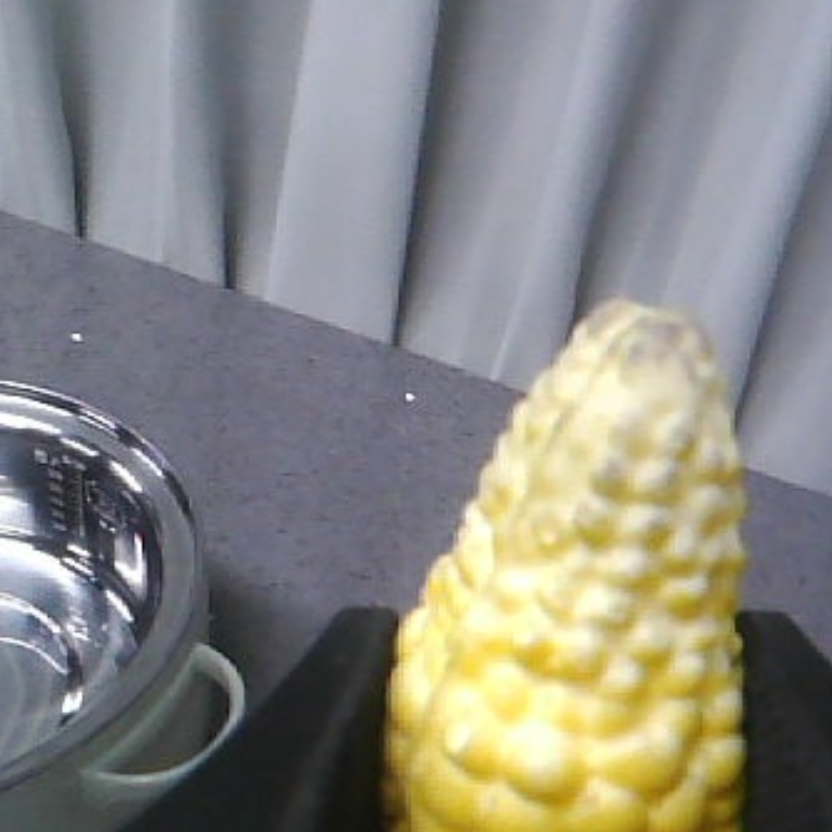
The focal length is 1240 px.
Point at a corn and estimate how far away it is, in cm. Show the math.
Position in the image: (564, 746)
Opposite edges: (397, 664), (738, 671)
Span in the image = sqrt((738 - 397)**2 + (671 - 664)**2) = 341 px
True span ~ 2.9 cm
Depth = focal length * true span / span in the image = 1240 * 2.9 / 341 = 10.5 cm
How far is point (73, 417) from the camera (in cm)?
57.4
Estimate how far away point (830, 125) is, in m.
0.684
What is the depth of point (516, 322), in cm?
82.3
